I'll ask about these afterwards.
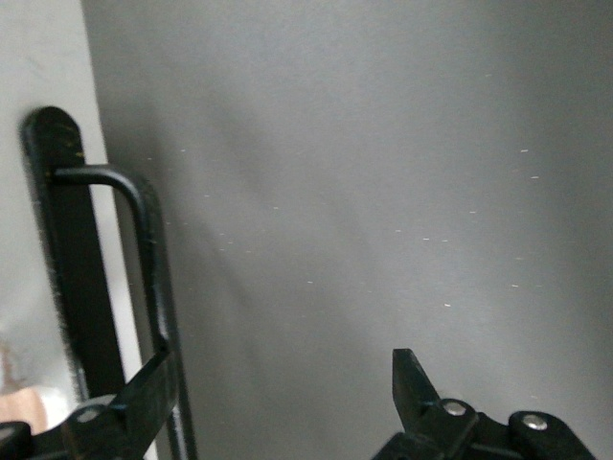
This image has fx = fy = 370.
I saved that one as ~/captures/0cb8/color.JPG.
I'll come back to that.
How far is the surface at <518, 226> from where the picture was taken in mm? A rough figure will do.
The surface at <518, 226> sits about 295 mm away.

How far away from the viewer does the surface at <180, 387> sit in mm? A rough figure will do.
It's about 167 mm away.

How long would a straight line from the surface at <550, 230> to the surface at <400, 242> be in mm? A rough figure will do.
Estimated: 120 mm.

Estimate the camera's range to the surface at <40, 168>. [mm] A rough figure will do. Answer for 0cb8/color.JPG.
133 mm, roughly.

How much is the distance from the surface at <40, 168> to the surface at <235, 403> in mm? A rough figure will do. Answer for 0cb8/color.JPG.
It comes to 267 mm.

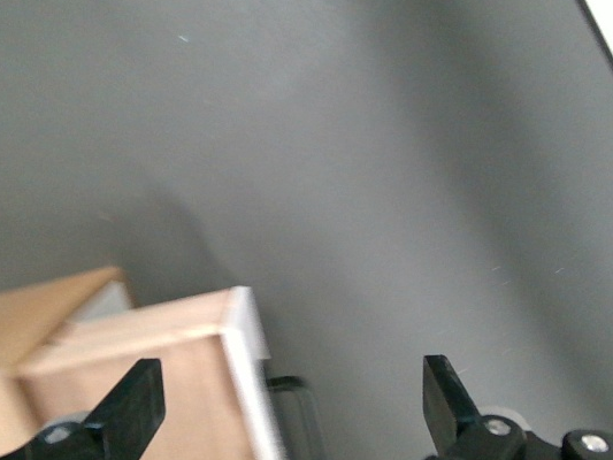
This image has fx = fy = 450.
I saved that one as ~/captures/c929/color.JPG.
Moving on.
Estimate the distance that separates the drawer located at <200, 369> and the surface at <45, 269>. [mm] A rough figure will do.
I get 256 mm.

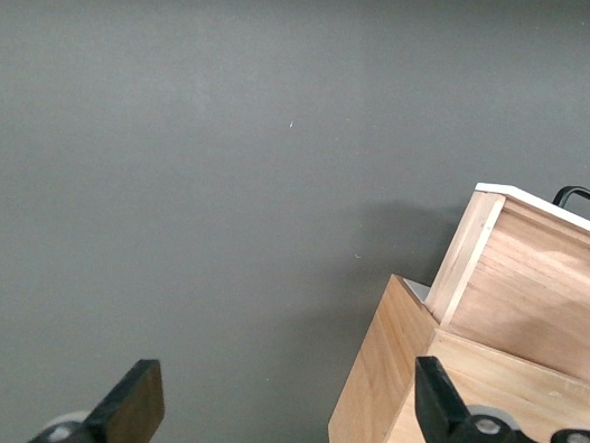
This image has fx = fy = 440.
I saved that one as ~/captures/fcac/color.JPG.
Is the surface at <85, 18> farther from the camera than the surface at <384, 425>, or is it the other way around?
The surface at <85, 18> lies farther out.

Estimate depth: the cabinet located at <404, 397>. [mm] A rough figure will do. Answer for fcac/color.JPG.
I'd say 429 mm.

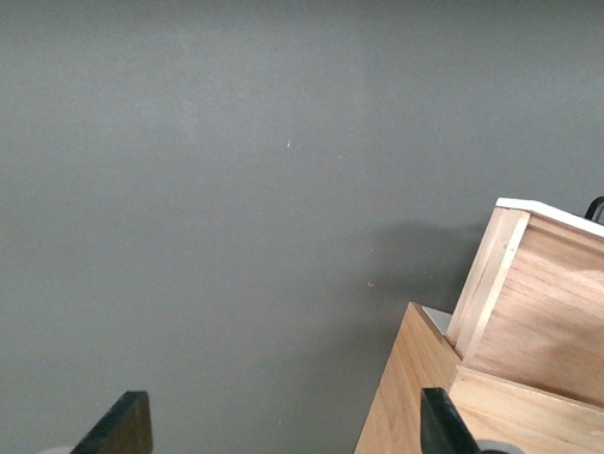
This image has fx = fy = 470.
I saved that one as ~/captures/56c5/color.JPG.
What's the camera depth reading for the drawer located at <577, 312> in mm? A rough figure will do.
Maybe 461 mm.

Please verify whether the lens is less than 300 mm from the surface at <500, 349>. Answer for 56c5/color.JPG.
No

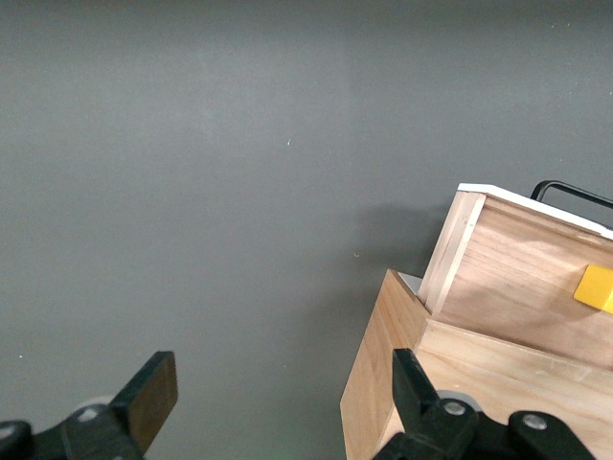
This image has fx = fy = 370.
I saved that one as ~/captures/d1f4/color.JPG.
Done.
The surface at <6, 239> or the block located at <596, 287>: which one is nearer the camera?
It's the block located at <596, 287>.

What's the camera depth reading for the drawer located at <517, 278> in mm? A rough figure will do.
Close to 469 mm.

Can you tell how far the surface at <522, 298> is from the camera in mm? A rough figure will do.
I'd say 474 mm.

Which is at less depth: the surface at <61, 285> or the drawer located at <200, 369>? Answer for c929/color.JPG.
It's the drawer located at <200, 369>.

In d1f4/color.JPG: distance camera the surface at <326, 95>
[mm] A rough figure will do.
The surface at <326, 95> sits about 550 mm away.

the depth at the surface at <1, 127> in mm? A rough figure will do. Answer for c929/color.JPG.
That's 466 mm.

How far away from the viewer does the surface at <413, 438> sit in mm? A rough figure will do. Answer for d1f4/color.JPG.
It's about 88 mm away.

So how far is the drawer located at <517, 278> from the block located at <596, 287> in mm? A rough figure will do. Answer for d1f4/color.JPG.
Roughly 88 mm.

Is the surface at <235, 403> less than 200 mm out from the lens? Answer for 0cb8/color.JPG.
No

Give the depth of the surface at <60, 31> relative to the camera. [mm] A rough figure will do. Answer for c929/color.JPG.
I'd estimate 441 mm.

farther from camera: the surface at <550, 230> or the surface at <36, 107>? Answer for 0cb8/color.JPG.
The surface at <550, 230> is the farther one.

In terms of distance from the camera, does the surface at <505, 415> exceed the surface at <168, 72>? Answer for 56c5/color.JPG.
No

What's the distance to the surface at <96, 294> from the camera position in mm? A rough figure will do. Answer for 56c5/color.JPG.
That's 611 mm.

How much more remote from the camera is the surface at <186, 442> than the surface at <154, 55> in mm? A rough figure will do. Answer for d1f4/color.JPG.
131 mm behind.

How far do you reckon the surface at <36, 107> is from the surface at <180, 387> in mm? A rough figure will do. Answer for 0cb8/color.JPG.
roughly 127 mm

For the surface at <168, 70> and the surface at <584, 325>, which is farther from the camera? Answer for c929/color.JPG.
The surface at <584, 325> is the more distant one.

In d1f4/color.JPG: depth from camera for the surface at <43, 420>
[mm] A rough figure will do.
Roughly 664 mm from the viewpoint.

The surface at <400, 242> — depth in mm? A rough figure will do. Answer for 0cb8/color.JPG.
I'd estimate 298 mm.

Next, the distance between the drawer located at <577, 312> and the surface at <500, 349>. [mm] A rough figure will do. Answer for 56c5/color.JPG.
Estimated: 86 mm.

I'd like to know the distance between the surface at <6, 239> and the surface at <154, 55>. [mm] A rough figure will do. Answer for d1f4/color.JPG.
That's roughly 383 mm.

